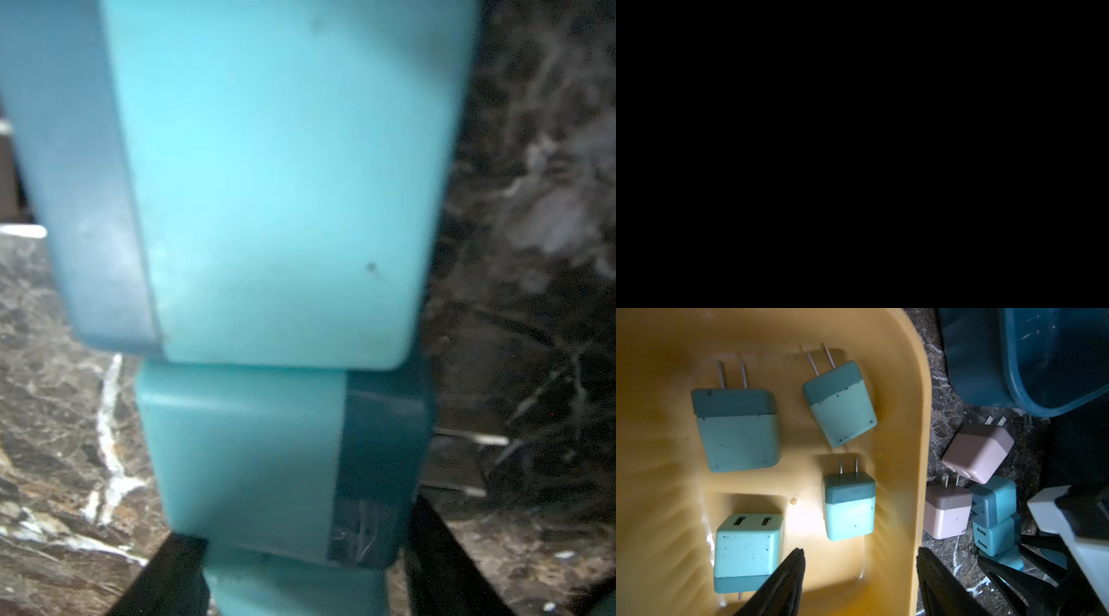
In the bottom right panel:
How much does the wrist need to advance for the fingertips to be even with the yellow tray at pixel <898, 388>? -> Around 5.6 centimeters
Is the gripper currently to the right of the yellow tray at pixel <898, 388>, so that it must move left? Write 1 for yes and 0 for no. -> 0
